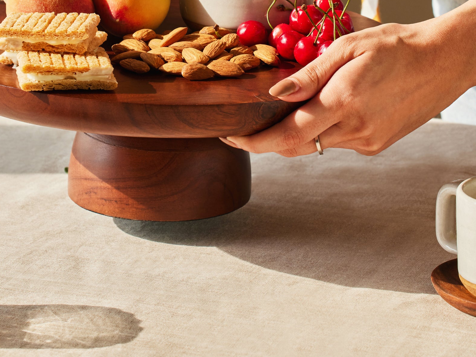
In three-dimensional space, how far apart are the pile of almonds @ (191, 54) and the wafer sandwich cookie @ (62, 71)?
(1) 21.6 centimeters
(2) 10.4 centimeters
(2)
Checking: how far is the pile of almonds from my camera right now?
(1) 93.7 centimeters
(2) 27.9 centimeters
(3) 51.1 centimeters
(1)
Can you tell how far the wafer sandwich cookie @ (62, 71) is from the camera?
(1) 40.0 centimeters
(2) 87.9 centimeters
(3) 18.2 centimeters
(4) 193.1 centimeters
(2)
How far off is the point at (135, 155) from whoever took this picture?
(1) 95.5 centimeters
(2) 48.5 centimeters
(1)
How far into the scene is the point at (122, 153), counting from the camera?
(1) 155.3 centimeters
(2) 95.9 centimeters
(2)
depth of the point at (443, 292)
(1) 197.1 centimeters
(2) 87.2 centimeters
(3) 131.1 centimeters
(2)
The point at (212, 103) — depth?
(1) 86.3 centimeters
(2) 121.6 centimeters
(1)
